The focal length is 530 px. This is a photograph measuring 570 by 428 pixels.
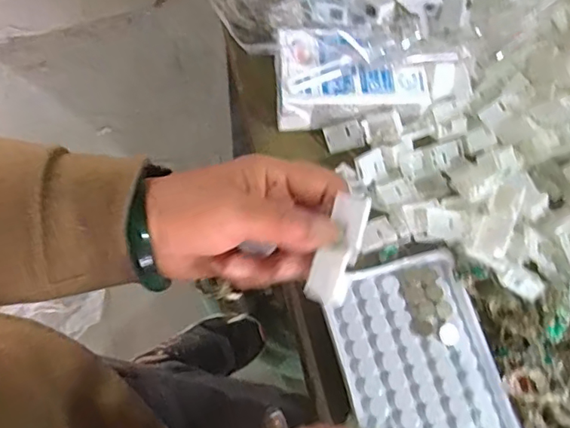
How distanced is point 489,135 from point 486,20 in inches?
3.44

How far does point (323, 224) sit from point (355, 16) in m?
0.182

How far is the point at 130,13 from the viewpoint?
124.2 centimetres

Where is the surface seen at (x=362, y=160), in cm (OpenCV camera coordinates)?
(5.3, -3.7, 36.6)

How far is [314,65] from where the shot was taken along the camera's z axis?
14.88 inches

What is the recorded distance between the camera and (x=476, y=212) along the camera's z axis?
0.358 meters

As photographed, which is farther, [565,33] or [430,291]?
[565,33]

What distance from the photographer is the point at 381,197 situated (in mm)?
372

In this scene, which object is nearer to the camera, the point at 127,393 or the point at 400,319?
the point at 400,319

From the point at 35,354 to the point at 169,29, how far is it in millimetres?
1002

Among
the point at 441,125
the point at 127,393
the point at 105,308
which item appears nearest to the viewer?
the point at 441,125

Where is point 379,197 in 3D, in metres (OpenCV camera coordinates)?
(0.066, -0.012, 0.372)

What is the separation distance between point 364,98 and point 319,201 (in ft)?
0.400

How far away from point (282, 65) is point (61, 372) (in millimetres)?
290

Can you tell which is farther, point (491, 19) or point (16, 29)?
point (16, 29)

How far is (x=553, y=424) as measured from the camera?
32.2 cm

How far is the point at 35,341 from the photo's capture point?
42.3 centimetres

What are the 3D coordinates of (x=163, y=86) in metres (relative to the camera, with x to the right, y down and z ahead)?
(-0.301, -0.316, 1.285)

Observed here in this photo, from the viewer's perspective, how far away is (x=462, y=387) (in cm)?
33.5

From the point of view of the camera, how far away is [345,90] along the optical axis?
0.373 metres

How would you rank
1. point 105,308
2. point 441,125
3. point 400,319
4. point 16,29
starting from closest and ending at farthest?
1. point 400,319
2. point 441,125
3. point 105,308
4. point 16,29

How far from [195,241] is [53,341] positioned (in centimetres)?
24.0

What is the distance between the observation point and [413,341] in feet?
1.116
